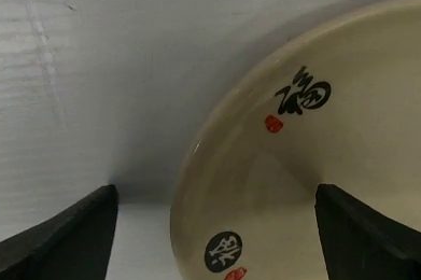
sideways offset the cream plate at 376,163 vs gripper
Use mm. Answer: right by 57mm
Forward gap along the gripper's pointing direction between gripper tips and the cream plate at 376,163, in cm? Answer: ~0.9cm
